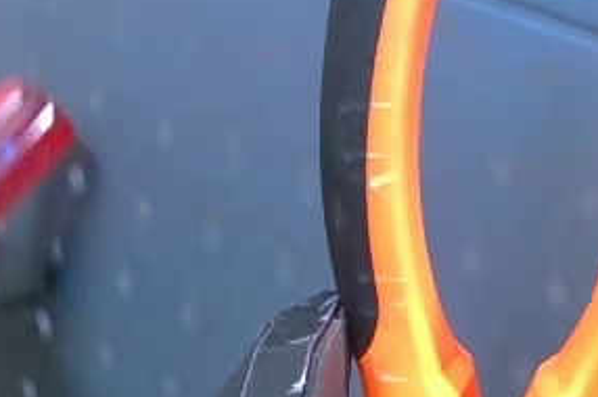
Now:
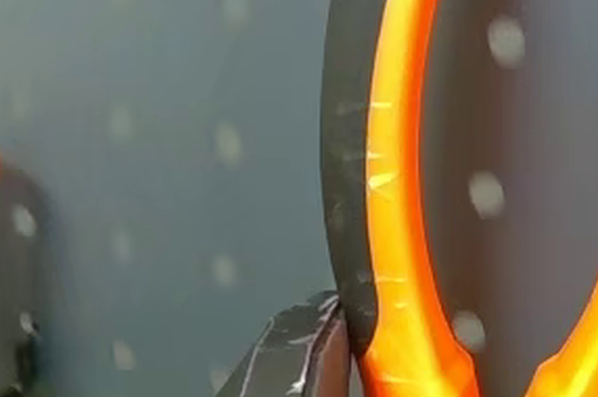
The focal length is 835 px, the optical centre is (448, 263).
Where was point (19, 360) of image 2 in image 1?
[46, 277]
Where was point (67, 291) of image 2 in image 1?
[96, 234]
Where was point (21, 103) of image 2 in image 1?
[99, 102]
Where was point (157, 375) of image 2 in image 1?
[147, 304]
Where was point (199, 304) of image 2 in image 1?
[190, 261]
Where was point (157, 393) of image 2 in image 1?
[144, 317]
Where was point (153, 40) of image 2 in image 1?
[202, 85]
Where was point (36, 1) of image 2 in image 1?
[128, 40]
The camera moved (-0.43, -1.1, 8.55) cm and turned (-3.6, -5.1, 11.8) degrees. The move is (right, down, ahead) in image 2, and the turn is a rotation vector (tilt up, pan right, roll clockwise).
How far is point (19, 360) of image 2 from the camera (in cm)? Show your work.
In image 1: (46, 277)
Lens distortion: small
With the camera's turn undone = (46, 277) rotated by (3.6, 5.1, -11.8) degrees = (140, 297)
Disparity in x = 140 - 19 = 121 px
Pixels from centre = 140 - 448 = -308 px
Depth = (focal length * move right - pixels from centre * move ahead) / disparity = (835 * (-0.43) - (-308) * 8.55) / 121 = (-359.05 - (-2633.4)) / 121 = 2274.35 / 121 = 18.8 cm
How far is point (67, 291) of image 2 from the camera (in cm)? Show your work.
In image 1: (96, 234)
Lens distortion: small
With the camera's turn undone = (96, 234) rotated by (3.6, 5.1, -11.8) degrees = (176, 246)
Disparity in x = 176 - 67 = 109 px
Pixels from centre = 176 - 448 = -272 px
Depth = (focal length * move right - pixels from centre * move ahead) / disparity = (835 * (-0.43) - (-272) * 8.55) / 109 = (-359.05 - (-2325.6)) / 109 = 1966.55 / 109 = 18.0 cm
